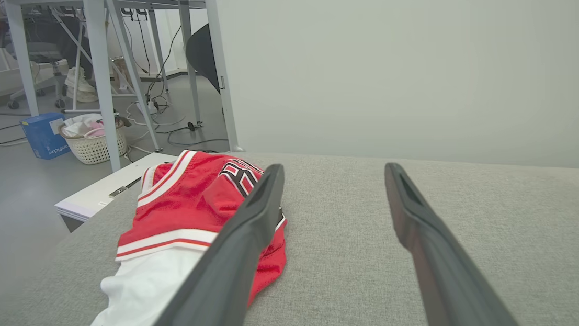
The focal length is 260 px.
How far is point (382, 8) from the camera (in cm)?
56.1
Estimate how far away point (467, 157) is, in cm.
69.1
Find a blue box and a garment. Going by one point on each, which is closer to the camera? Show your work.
Blue box: pixel (48, 143), depth ≈ 120.8 cm
Garment: pixel (196, 188), depth ≈ 29.9 cm
Comparison: 29.9 < 120.8
Answer: garment
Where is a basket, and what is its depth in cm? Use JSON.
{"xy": [87, 146], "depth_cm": 113.2}
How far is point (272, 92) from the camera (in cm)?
69.1
